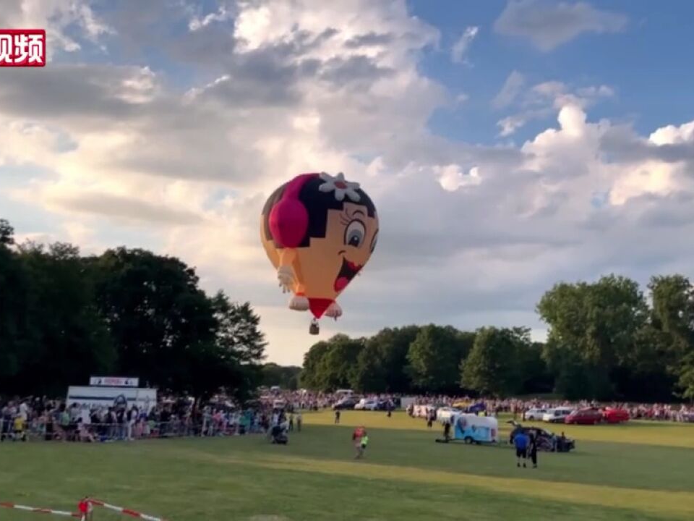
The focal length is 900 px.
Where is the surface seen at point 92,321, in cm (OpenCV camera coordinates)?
(-1560, 375, 5510)

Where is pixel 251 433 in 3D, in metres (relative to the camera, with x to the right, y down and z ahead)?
(-5.18, 9.42, 48.94)

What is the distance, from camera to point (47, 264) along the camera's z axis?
5572cm

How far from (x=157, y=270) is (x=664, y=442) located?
36.6 m

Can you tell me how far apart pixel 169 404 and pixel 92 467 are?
29.8m

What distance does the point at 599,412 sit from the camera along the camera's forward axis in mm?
76389

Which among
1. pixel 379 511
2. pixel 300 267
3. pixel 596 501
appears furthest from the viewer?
pixel 300 267

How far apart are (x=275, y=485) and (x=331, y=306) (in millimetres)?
11929

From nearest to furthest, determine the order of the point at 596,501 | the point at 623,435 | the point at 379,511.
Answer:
the point at 379,511 < the point at 596,501 < the point at 623,435

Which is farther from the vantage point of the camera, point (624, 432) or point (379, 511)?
point (624, 432)

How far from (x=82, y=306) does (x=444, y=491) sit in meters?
39.3

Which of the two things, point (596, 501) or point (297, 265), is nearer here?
point (596, 501)

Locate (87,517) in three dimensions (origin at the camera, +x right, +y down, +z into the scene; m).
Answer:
(-3.97, 3.94, 13.74)

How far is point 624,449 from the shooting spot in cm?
4363

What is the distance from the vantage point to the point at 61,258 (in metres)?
58.2

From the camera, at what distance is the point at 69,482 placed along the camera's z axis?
19974mm

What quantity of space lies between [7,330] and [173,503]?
31.3 m

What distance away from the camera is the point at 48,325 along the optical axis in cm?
5220

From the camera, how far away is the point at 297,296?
31606mm

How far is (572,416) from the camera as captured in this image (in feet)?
243

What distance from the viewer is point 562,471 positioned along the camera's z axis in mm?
29870

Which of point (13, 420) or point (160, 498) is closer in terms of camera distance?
point (160, 498)

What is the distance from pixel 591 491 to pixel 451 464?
7787mm
